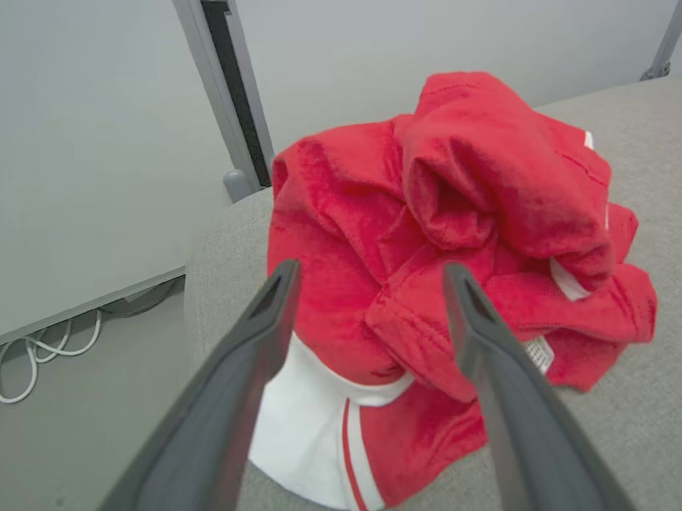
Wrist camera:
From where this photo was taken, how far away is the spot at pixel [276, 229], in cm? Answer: 22.1 centimeters
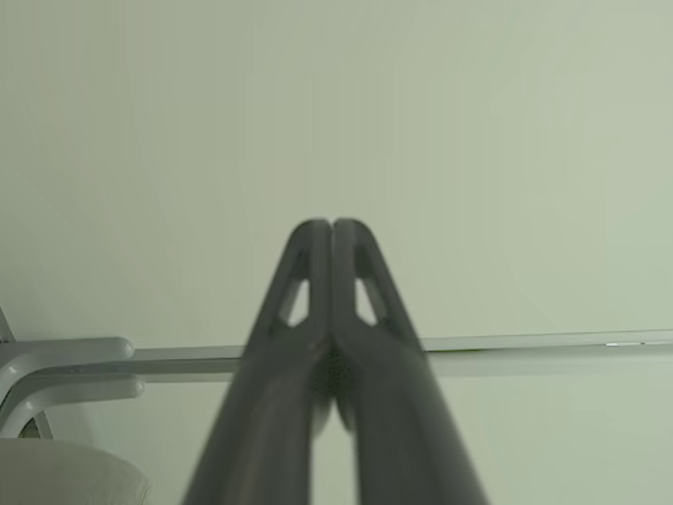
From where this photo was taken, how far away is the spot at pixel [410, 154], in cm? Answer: 74.1 centimeters
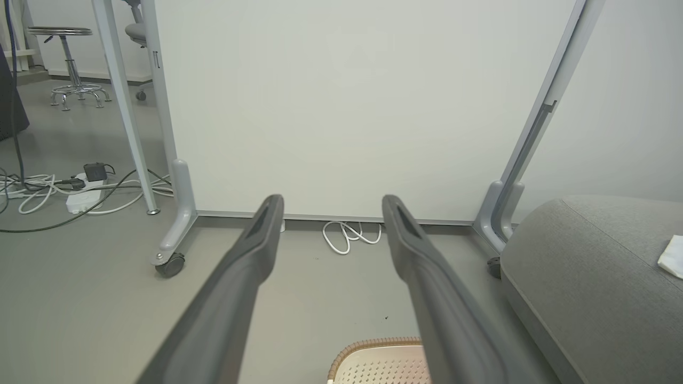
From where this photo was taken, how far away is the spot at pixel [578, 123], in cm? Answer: 73.7 centimeters
